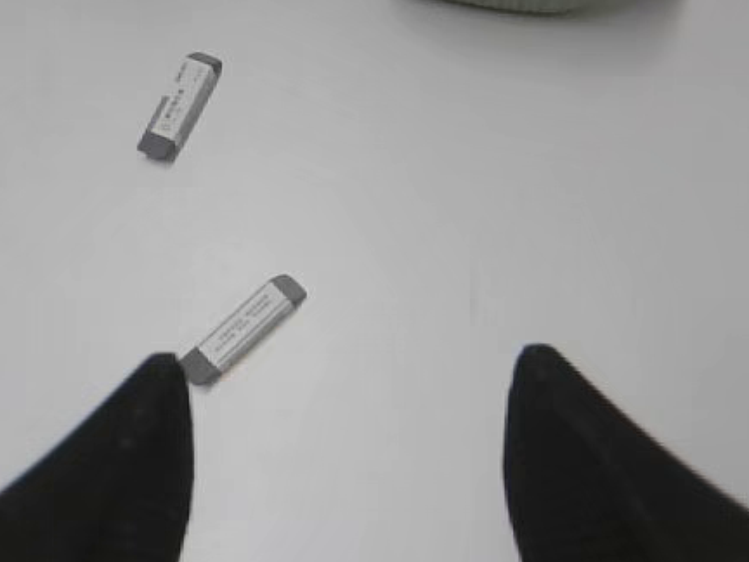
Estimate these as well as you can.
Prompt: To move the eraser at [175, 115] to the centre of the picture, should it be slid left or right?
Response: right

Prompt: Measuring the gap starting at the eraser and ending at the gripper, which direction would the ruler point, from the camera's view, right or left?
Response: right

